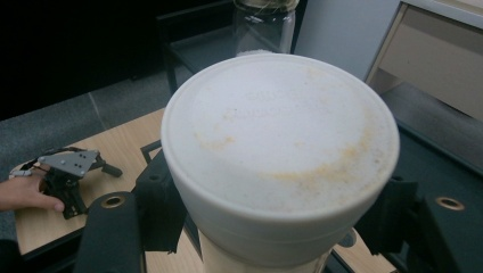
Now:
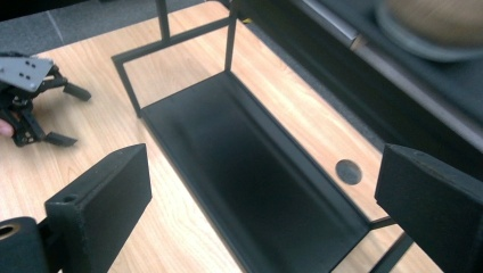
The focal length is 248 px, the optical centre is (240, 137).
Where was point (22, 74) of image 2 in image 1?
[76, 164]
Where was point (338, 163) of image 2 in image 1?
hidden
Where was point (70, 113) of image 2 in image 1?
[104, 187]
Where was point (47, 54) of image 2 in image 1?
[91, 140]
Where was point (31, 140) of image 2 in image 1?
[75, 213]
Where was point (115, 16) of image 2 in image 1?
[143, 91]
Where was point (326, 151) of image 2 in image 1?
hidden
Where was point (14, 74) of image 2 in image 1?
[71, 165]
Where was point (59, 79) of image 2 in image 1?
[100, 161]
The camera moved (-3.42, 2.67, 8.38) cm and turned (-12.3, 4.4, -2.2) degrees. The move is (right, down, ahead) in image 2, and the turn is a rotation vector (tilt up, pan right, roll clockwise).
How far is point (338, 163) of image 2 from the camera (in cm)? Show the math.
Match in image 1: hidden, so can't triangulate
Estimated depth ≈ 44.1 cm
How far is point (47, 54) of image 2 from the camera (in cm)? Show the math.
Match in image 1: (91, 140)
Lens distortion: small
Corrected for the turn = (91, 140) rotated by (12.3, -4.4, 2.2) degrees = (61, 78)
Disparity in y = 78 − 54 = 24 px
Pixels from centre = 78 − 137 = -59 px
Depth = (focal length × move down − pixels from centre × move ahead) / disparity = (248 × 2.67 − (-59) × 8.38) / 24 = (662.16 − (-494.42)) / 24 = 1156.58 / 24 = 48.2 cm
